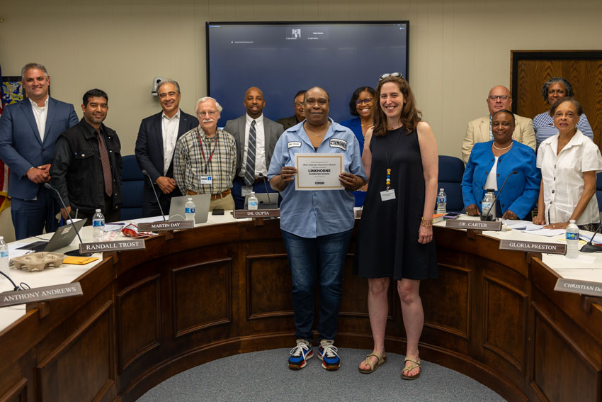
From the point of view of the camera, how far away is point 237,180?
12.5 ft

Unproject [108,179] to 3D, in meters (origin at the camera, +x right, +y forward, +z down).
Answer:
(-1.32, 3.54, -0.15)

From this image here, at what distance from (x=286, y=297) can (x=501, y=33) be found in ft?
11.7

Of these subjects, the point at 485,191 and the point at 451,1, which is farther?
the point at 451,1

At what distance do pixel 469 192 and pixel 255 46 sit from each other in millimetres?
2685

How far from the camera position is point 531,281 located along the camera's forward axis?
88.9 inches

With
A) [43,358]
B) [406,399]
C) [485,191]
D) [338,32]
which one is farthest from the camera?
[338,32]

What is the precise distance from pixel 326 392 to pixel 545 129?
8.65 ft

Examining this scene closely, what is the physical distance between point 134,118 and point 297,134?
289 centimetres

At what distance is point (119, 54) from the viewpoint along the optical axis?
5082 millimetres

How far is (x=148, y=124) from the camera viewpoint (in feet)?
12.2

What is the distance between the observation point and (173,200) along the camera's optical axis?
2.79 meters

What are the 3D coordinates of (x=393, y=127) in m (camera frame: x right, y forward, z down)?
(0.47, 2.65, -0.38)

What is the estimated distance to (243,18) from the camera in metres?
5.04

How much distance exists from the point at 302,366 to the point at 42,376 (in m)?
1.55

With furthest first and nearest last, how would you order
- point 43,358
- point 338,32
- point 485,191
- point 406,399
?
point 338,32 > point 485,191 > point 406,399 > point 43,358

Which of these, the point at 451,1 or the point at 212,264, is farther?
the point at 451,1

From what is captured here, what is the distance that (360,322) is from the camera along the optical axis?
10.4 feet

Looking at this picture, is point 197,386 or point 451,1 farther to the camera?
point 451,1

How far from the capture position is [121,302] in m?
2.35

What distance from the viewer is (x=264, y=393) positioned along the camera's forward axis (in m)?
2.59

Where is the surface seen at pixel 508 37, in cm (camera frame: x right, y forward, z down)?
(202, 507, -160)

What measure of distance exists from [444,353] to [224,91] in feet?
10.7
